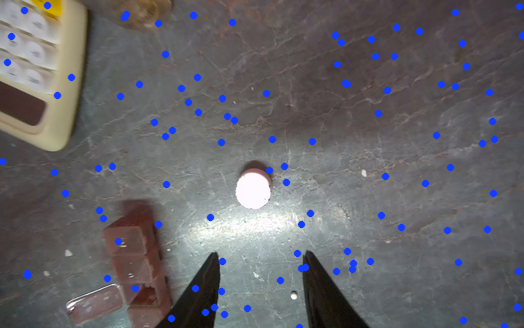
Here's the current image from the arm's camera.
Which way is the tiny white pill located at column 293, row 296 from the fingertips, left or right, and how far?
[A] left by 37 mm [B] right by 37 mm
B
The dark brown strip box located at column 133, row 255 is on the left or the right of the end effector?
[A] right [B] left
B
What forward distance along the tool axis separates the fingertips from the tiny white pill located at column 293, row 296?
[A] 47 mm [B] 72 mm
A
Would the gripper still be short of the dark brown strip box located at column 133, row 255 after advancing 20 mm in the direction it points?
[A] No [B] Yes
B
